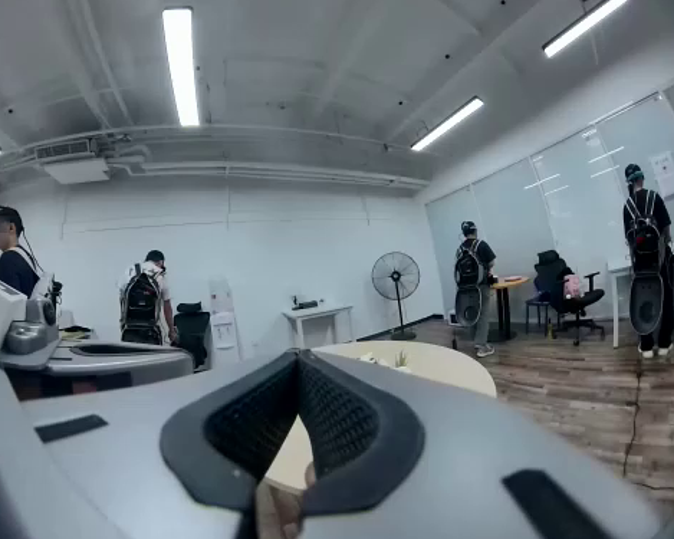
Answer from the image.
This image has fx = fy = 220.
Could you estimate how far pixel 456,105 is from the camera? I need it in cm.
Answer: Roughly 276 centimetres.
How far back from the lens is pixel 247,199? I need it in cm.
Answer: Roughly 289 centimetres.
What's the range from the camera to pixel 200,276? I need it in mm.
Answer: Roughly 2469 millimetres.
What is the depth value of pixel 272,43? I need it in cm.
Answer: Roughly 151 centimetres.
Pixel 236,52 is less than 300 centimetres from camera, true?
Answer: Yes.
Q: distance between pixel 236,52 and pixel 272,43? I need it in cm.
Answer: Roughly 40 centimetres.
